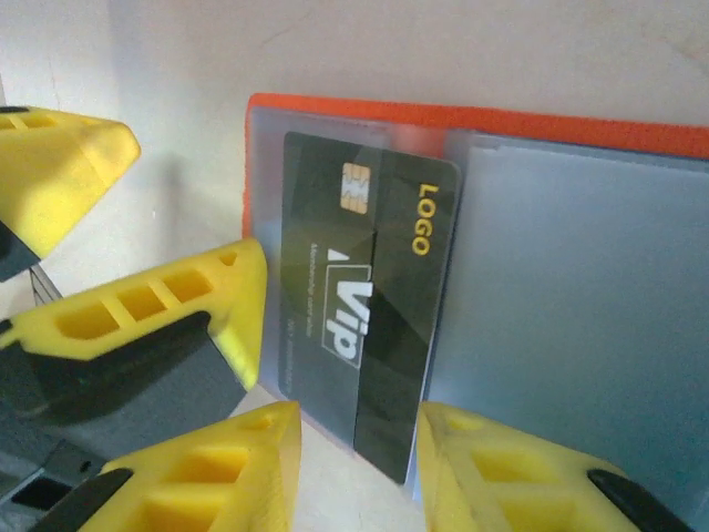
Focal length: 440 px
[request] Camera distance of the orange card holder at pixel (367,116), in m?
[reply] The orange card holder at pixel (367,116) lies at roughly 0.112 m from the camera.
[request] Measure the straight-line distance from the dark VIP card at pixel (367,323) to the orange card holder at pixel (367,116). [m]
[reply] The estimated distance from the orange card holder at pixel (367,116) to the dark VIP card at pixel (367,323) is 0.056 m.
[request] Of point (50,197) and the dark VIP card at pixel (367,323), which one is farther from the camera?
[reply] For the dark VIP card at pixel (367,323) versus point (50,197), the deeper object is point (50,197).
